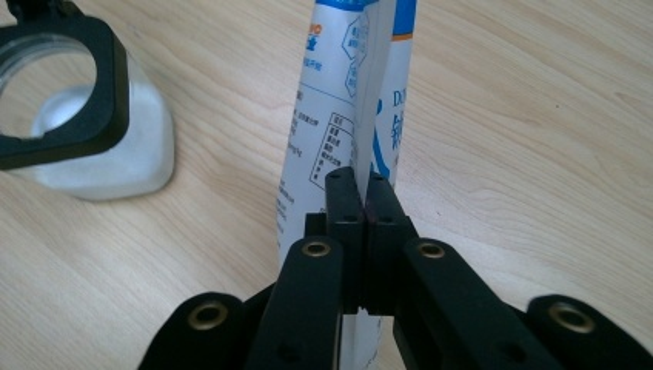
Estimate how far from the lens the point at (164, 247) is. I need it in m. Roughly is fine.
0.21 m
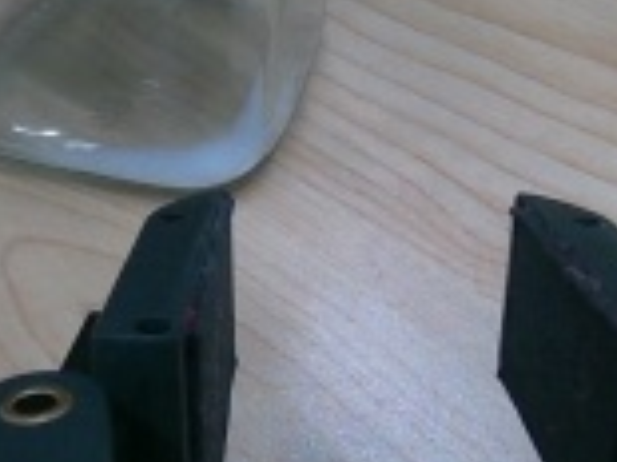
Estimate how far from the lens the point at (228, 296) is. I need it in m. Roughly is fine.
0.10 m
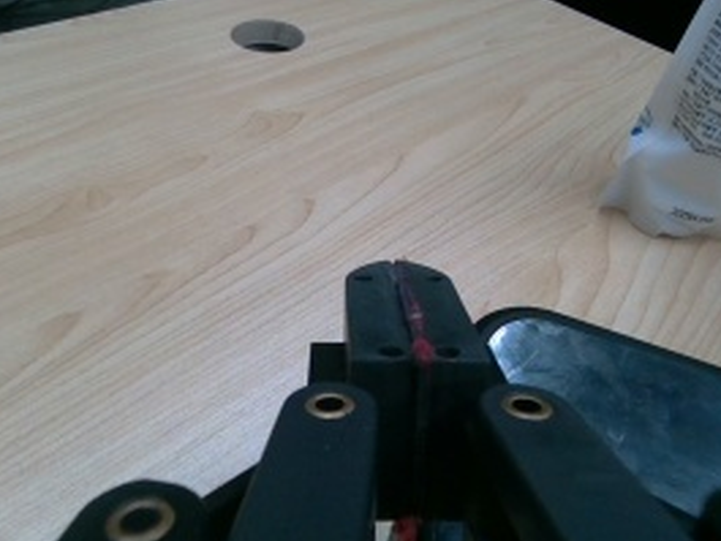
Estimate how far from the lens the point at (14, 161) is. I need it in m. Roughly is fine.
0.27 m
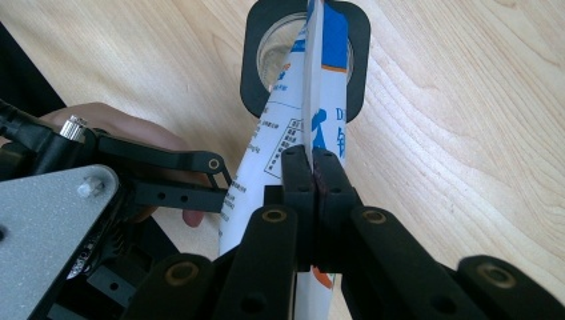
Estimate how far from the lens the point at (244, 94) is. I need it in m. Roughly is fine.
0.17 m
